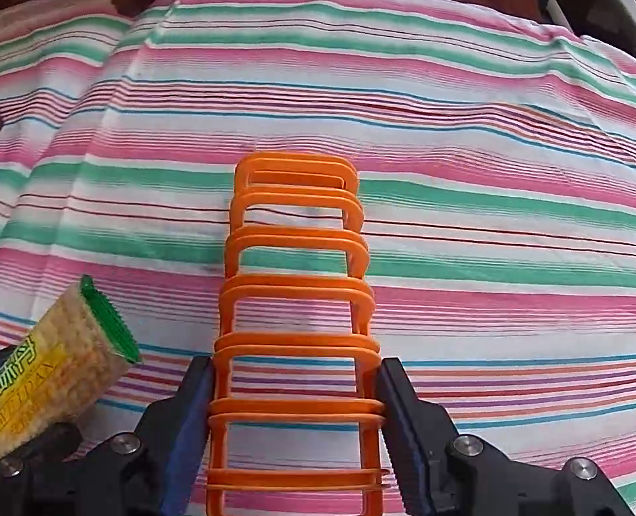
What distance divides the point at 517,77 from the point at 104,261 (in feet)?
1.035

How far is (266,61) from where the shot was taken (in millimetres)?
262

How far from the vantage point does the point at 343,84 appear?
0.841ft

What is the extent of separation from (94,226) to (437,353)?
0.635ft

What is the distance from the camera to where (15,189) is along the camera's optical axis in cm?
21.9

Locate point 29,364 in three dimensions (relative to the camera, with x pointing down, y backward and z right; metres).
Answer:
(0.045, -0.134, -0.119)

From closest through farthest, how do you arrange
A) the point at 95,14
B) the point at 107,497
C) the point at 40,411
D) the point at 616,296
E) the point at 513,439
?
the point at 107,497
the point at 40,411
the point at 513,439
the point at 616,296
the point at 95,14

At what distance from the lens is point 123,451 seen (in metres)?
0.071

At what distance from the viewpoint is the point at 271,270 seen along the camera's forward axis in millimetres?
197

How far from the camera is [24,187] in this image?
214mm

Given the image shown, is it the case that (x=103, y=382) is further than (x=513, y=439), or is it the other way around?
(x=513, y=439)

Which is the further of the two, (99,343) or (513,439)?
(513,439)

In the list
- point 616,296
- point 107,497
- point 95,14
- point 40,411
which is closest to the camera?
point 107,497

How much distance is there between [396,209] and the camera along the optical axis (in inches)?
8.59

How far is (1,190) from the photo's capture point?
0.214m

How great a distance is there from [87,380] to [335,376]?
107 mm

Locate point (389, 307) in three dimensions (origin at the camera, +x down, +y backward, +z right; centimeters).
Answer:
(2.4, -19.5, 3.5)

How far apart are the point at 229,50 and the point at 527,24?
281 millimetres

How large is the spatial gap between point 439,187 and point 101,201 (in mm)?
195

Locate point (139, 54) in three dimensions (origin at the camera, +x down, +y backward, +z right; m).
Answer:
(-0.156, -0.258, -0.133)

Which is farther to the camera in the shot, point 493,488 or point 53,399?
point 53,399

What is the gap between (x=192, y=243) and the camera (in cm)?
20.2

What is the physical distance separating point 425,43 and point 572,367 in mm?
253
